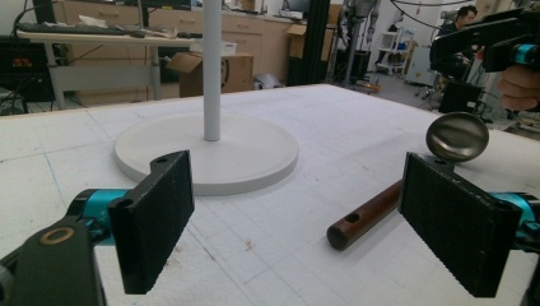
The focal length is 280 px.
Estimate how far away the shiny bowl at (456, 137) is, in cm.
37.0
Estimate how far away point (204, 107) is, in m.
0.32
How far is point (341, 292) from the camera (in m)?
0.17
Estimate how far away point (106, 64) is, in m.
2.07
